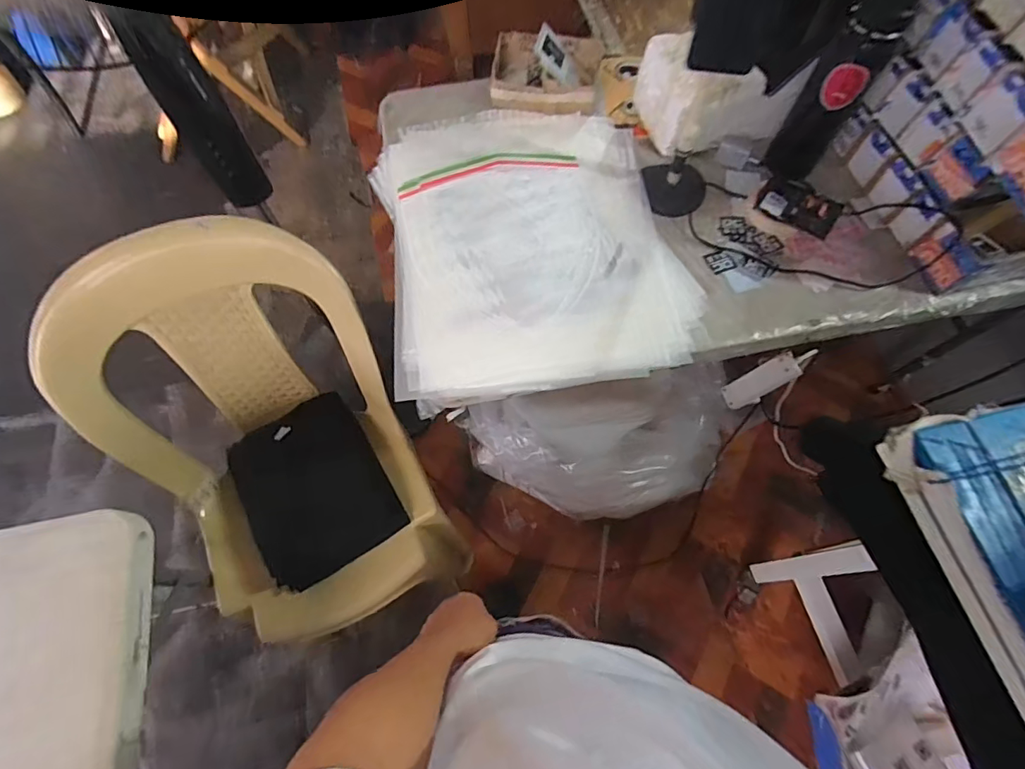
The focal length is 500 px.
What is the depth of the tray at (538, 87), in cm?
86.1
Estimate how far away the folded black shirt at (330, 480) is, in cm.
88.4
